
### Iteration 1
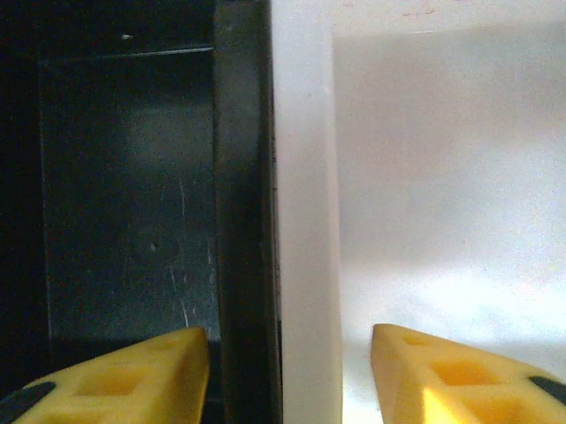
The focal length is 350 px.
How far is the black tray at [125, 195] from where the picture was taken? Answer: ~14.1 centimeters.
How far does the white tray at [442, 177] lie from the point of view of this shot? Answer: ~12.8 centimeters.
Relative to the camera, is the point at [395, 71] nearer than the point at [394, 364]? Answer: No.
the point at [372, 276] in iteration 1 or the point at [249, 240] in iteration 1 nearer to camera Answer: The point at [249, 240] in iteration 1.

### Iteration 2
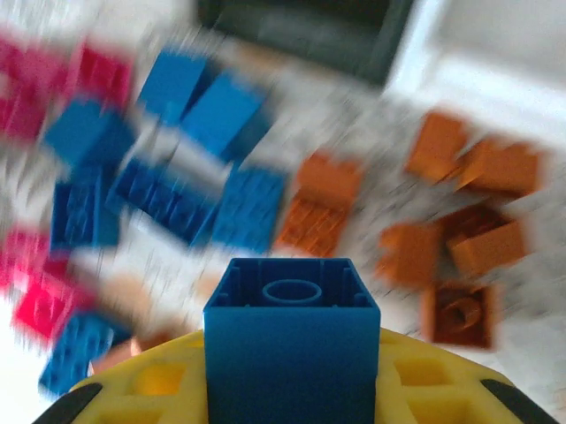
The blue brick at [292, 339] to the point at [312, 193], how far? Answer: ~12.5 centimeters.

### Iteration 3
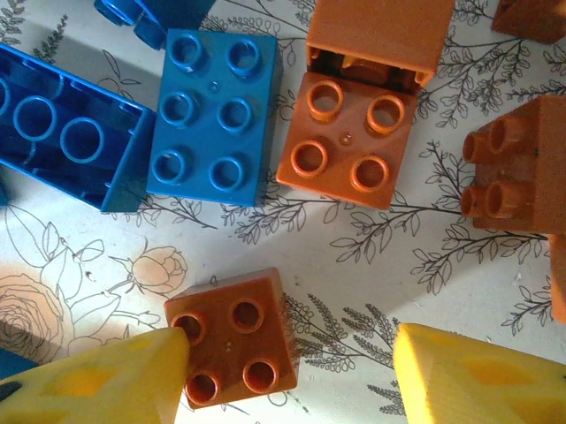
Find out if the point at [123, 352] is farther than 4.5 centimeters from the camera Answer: Yes.
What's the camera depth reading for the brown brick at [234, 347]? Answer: ~9.3 centimeters.
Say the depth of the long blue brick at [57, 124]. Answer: ~9.8 centimeters.
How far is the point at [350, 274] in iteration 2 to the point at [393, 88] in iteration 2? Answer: ~13.4 centimeters.
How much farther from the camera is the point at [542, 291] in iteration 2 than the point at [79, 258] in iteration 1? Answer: 3.9 centimeters.

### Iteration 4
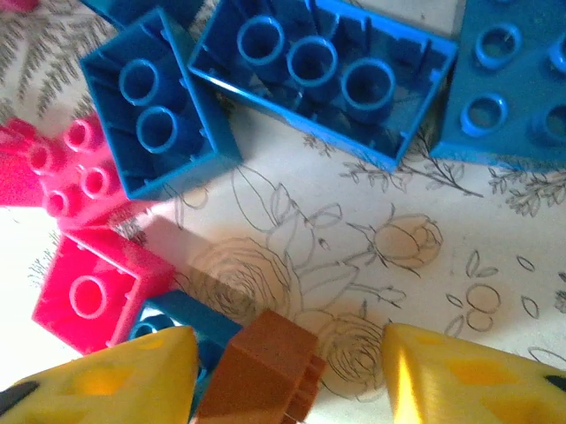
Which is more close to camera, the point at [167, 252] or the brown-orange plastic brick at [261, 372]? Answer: The brown-orange plastic brick at [261, 372].
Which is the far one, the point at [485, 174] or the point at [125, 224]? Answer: The point at [125, 224].

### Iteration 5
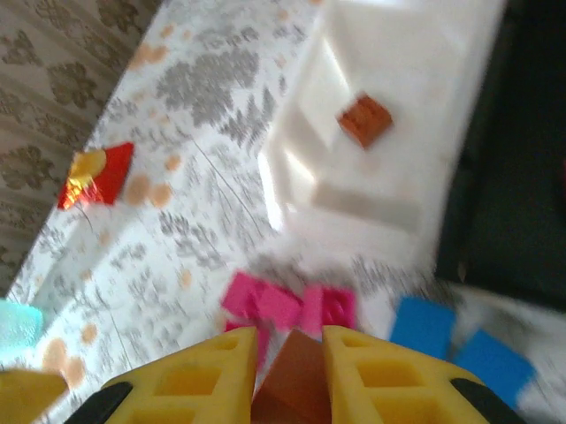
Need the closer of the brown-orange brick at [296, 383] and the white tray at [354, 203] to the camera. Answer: The brown-orange brick.

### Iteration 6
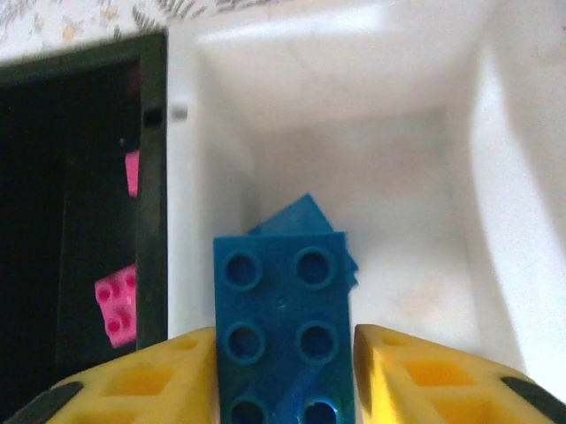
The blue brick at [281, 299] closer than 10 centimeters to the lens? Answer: Yes.
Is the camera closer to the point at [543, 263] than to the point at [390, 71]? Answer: Yes.
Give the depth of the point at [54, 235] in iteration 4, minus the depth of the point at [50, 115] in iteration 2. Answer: -11.5 centimeters.
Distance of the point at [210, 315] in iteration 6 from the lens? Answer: ~10.1 centimeters.
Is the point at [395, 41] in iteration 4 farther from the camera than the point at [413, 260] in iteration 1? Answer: No.
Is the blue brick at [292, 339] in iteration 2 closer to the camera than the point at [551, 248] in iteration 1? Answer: Yes.
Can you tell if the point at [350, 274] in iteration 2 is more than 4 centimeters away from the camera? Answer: Yes.
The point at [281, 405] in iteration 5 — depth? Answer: ~7.8 centimeters.
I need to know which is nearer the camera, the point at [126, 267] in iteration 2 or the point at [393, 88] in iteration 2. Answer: The point at [393, 88] in iteration 2.
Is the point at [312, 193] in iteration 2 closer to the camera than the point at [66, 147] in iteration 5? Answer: Yes.
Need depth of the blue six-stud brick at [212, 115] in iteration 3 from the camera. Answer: ~9.5 centimeters.
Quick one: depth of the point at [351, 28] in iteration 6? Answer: ~11.8 centimeters.
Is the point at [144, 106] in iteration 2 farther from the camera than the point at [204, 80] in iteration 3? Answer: Yes.
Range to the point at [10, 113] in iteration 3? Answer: ~10.1 centimeters.
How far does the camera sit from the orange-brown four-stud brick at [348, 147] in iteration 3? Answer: ~9.1 centimeters.
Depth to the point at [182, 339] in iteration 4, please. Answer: ~8.2 centimeters.
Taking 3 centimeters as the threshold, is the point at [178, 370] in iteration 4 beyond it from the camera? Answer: Yes.
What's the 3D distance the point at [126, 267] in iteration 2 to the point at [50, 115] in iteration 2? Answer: ~13.0 centimeters.
